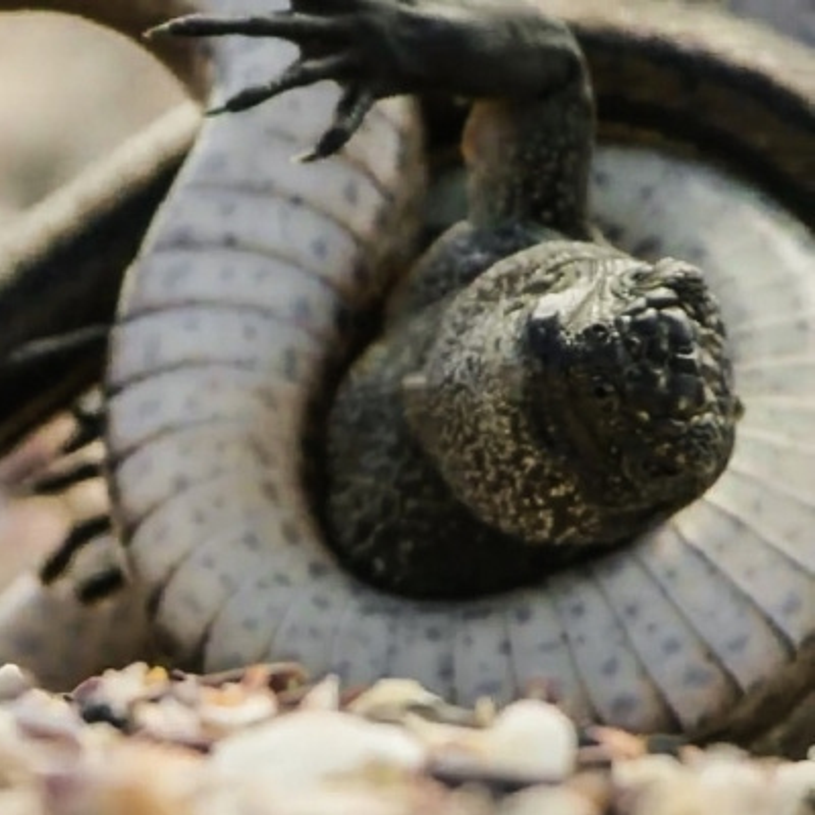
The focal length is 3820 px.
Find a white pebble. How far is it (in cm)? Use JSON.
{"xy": [314, 748], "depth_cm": 29.0}
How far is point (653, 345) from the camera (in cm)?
35.6
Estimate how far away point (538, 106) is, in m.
0.419
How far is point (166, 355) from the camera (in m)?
0.429
